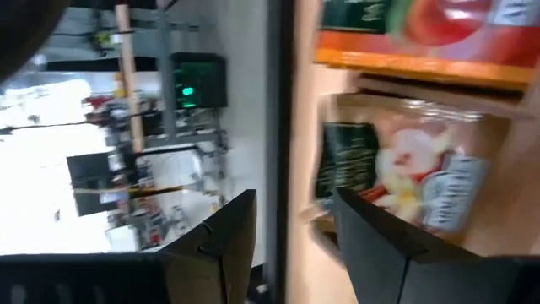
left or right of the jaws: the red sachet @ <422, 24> right
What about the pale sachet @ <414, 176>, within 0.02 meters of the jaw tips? no
